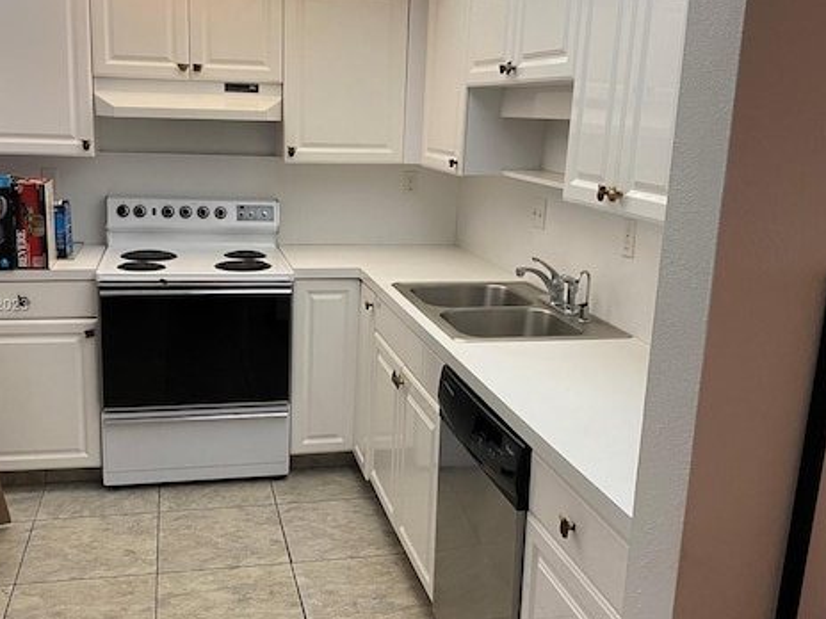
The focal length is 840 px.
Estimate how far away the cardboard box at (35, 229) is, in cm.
313.7
